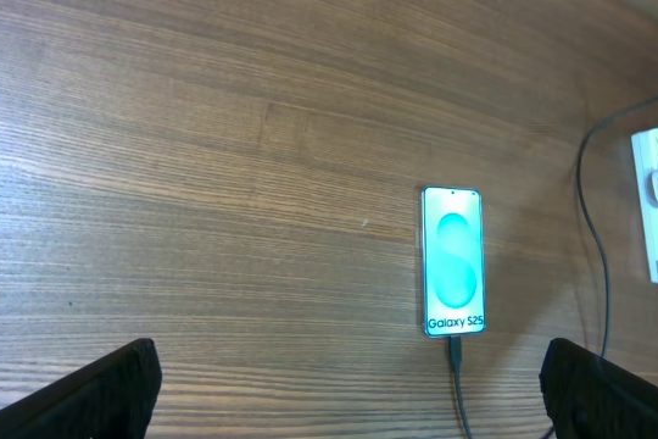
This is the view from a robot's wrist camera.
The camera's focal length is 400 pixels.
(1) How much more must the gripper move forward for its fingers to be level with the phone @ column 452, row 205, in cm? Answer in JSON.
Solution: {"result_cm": 29.3}
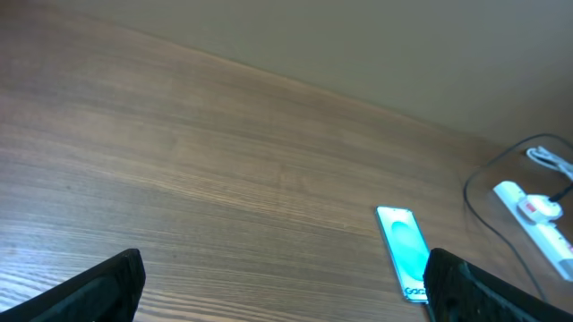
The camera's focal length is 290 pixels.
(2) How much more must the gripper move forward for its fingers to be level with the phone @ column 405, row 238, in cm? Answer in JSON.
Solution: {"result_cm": 27.0}
